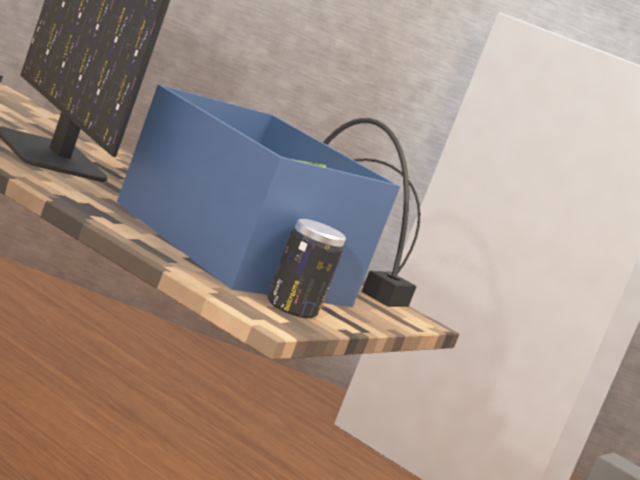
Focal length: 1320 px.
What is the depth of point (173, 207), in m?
2.177
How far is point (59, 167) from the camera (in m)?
2.357
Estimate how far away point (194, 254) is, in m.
2.115
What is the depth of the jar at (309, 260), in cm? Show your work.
Actual size: about 14.8 cm
Endpoints: (289, 313), (323, 224)
Size in pixels = sqrt((323 - 289)^2 + (313 - 224)^2) = 95 px
Depth = focal length * actual size / size in pixels = 1320 * 14.8 / 95 = 205.6 cm
